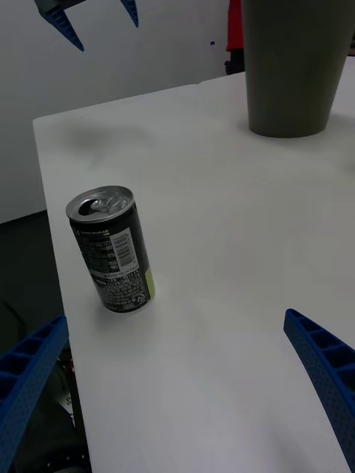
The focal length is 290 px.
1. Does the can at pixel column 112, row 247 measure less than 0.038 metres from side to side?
no
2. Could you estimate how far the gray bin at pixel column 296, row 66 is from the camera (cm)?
~47.5 centimetres
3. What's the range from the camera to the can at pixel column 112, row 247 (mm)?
~214 millimetres
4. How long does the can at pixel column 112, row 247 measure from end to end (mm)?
~109 millimetres
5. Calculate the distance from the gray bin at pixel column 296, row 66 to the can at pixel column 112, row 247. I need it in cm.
~46.2 centimetres
